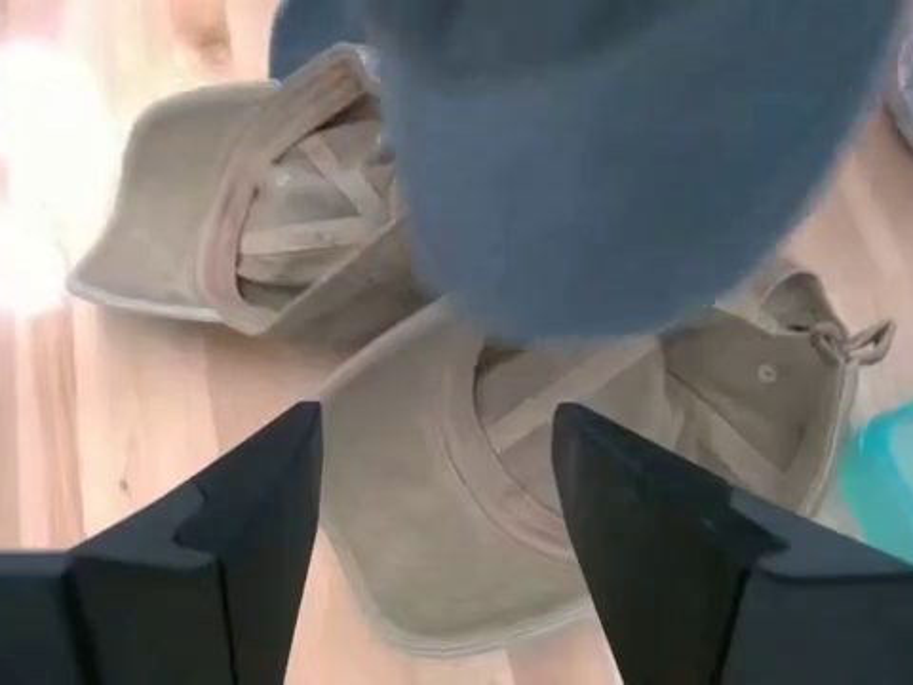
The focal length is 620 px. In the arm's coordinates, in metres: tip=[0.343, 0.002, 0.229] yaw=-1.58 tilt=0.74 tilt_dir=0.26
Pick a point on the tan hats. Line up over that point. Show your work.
Tan hats: at (535, 474)
Where the gripper would land: (501, 519)
Gap right in the image ~ 0.018 m
Gap up in the image ~ 0.021 m
Image right, in the arm's axes = (cos(yaw), sin(yaw)) = (cos(-1.58), sin(-1.58)) = (-0.009, -1.000)
Image up, in the arm's axes = (-sin(yaw), cos(yaw)) = (1.000, -0.009)
Move = gap right * image right + gap up * image up = 0.018 * (-0.009, -1.000) + 0.021 * (1.000, -0.009) = (0.021, -0.018) m
Target = tip + move = (0.343, 0.002) + (0.021, -0.018) = (0.364, -0.016) m
Distance to move = sqrt(0.021**2 + (-0.018)**2) = 0.028 m
Lined up before moving (within 0.02 m)? 0.028 >= 0.02, so no
